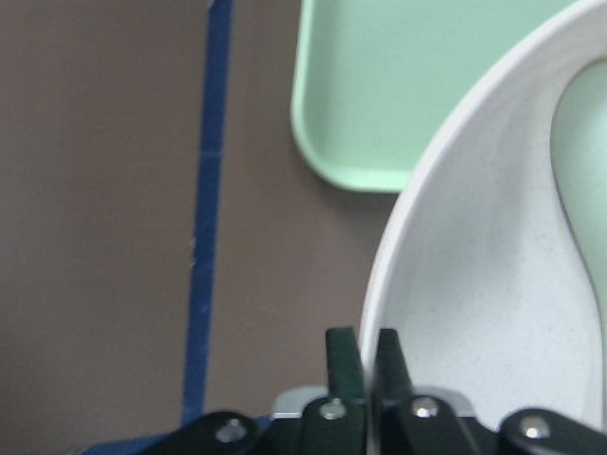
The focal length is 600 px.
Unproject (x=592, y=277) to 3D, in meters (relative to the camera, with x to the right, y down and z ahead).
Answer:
(0.093, 0.016, 0.189)

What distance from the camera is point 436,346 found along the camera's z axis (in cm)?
17.5

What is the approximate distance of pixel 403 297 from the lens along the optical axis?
0.542ft

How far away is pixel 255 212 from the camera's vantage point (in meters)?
0.257

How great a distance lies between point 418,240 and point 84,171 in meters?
0.133

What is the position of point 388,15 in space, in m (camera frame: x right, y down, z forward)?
(0.037, -0.093, 0.261)

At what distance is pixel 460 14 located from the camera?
275 mm

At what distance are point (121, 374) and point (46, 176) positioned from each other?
0.280 ft

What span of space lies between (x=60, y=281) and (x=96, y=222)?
0.026 m

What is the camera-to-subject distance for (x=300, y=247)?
0.268m

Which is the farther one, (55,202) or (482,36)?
(482,36)

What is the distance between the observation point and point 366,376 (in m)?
0.134

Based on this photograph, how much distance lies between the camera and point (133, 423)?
0.830ft

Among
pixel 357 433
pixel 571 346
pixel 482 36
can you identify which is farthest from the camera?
pixel 482 36

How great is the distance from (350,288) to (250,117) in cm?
9.3

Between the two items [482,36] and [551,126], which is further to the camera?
[482,36]

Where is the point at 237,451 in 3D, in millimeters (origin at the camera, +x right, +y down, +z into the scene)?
(-11, 38, 103)

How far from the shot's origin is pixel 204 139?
0.242 m

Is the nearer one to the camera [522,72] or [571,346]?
[522,72]

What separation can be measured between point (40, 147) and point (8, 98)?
19 mm

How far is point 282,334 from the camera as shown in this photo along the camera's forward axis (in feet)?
0.896

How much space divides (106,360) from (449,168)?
0.161 metres

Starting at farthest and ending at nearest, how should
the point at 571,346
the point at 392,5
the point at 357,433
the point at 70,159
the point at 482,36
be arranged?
the point at 482,36 → the point at 392,5 → the point at 70,159 → the point at 571,346 → the point at 357,433
